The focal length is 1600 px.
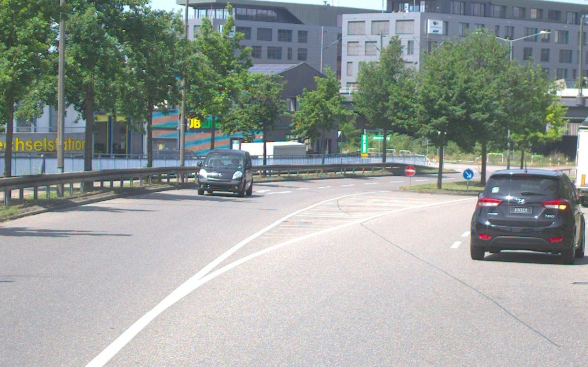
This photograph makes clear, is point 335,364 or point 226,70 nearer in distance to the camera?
point 335,364

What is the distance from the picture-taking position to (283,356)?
1267cm

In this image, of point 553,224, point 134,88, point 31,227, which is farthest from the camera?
point 134,88

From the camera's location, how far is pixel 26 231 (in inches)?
1168

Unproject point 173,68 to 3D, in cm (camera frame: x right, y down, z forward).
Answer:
(-415, -394, 5490)

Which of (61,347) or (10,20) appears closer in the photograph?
(61,347)

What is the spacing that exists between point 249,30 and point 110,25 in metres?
27.2

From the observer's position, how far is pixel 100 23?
5120 centimetres

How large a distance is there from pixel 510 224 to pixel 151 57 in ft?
97.9

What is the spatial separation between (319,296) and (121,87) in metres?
37.1

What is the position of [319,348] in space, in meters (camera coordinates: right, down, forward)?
(0.21, 1.36, 13.30)

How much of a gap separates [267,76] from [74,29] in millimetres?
32280

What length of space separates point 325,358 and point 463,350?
1.50m

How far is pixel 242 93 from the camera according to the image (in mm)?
78157

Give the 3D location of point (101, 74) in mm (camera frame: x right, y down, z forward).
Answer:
(-6170, -3458, 51277)

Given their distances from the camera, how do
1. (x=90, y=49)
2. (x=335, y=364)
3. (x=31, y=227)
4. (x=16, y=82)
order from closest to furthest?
1. (x=335, y=364)
2. (x=31, y=227)
3. (x=16, y=82)
4. (x=90, y=49)

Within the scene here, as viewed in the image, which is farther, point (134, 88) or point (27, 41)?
point (134, 88)

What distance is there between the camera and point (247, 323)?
15.0 m

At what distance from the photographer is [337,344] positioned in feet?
44.7

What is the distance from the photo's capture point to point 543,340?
14620 mm

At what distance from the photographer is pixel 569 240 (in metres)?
26.1

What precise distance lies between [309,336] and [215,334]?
32.8 inches

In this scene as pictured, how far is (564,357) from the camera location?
13239 mm
